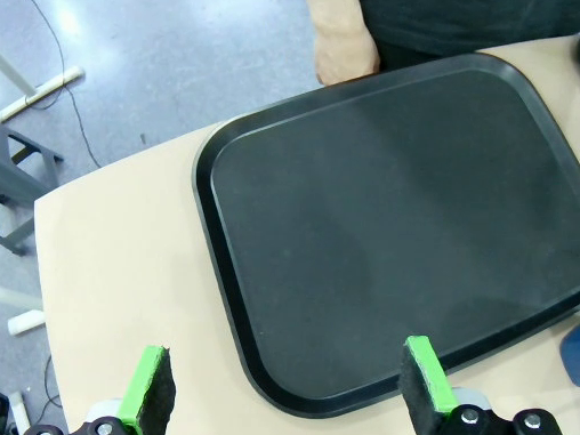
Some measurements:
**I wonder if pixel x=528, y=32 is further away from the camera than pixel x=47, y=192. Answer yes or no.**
No

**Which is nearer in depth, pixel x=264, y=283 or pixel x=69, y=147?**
Pixel x=264, y=283

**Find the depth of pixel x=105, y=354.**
322 millimetres

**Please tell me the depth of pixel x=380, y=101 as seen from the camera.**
372 millimetres

